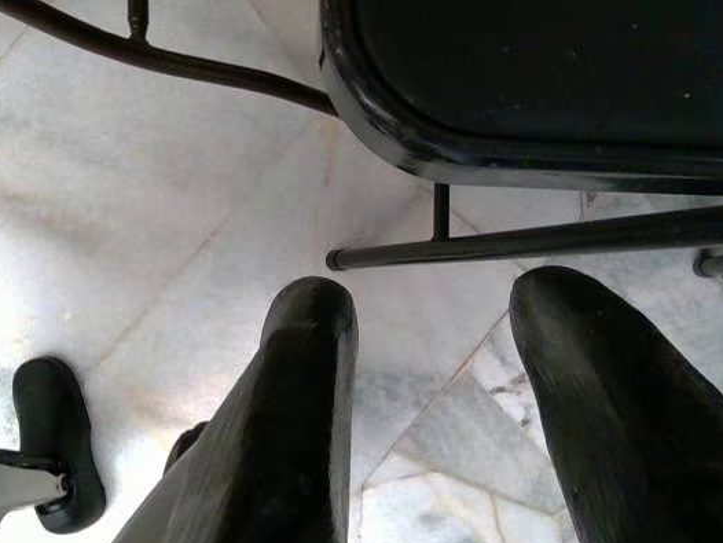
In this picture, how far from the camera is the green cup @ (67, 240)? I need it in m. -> not visible
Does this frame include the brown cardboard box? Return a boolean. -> false
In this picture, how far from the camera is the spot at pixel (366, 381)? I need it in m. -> 0.660 metres
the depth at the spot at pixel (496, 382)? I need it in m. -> 0.663 metres
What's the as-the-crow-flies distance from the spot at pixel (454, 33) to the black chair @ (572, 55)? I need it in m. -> 0.052 metres
